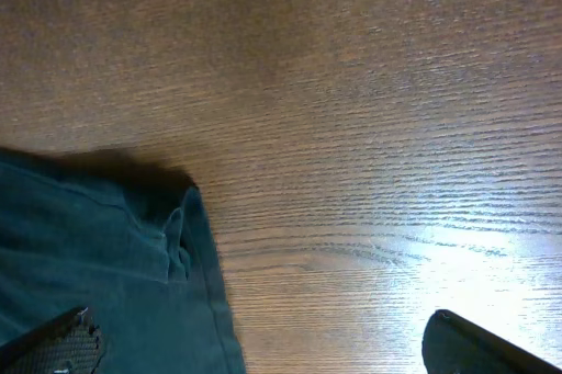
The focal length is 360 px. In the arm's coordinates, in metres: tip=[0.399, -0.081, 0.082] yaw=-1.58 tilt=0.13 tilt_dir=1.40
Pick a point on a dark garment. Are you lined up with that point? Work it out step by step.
Dark garment: pixel (42, 241)
Spot straight below the gripper: (284, 194)
Offset right in the picture ~ -0.143 m
Offset up in the picture ~ -0.039 m
Picture right, in the arm's axes = (cos(yaw), sin(yaw)) = (cos(-1.58), sin(-1.58)) = (-0.009, -1.000)
Picture up, in the arm's axes = (-sin(yaw), cos(yaw)) = (1.000, -0.009)
Move = offset right * picture right + offset up * picture up = -0.143 * (-0.009, -1.000) + (-0.039) * (1.000, -0.009) = (-0.038, 0.143) m
Goal = tip + move = (0.399, -0.081) + (-0.038, 0.143) = (0.361, 0.062) m
Length of the move = sqrt((-0.038)**2 + 0.143**2) = 0.148 m
Lined up (within 0.02 m)? 0.148 >= 0.02, so no
